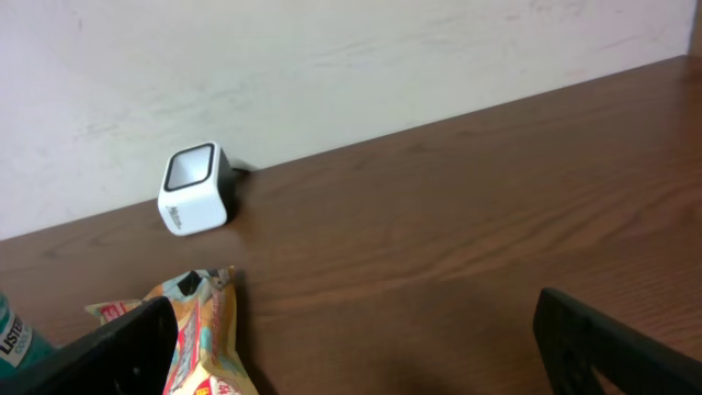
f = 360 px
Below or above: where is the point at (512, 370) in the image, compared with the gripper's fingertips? below
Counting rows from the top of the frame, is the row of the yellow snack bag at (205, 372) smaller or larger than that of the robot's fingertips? larger
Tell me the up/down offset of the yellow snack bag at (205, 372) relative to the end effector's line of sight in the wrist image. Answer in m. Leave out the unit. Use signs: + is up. -0.136
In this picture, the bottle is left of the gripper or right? left
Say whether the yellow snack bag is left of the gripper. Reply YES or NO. YES
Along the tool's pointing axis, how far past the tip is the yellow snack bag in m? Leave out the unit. 0.094
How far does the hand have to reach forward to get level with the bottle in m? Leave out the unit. 0.129
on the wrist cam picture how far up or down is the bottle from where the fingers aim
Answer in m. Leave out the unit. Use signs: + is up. -0.152
